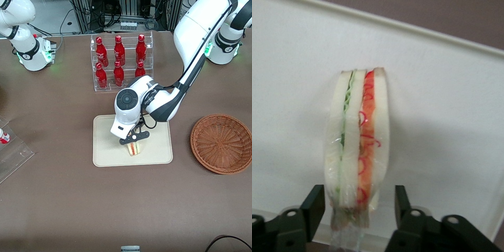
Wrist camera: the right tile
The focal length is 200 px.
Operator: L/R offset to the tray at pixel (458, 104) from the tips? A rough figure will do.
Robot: It's 10 centimetres to the right.
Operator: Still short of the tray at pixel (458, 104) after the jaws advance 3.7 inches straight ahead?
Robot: nope
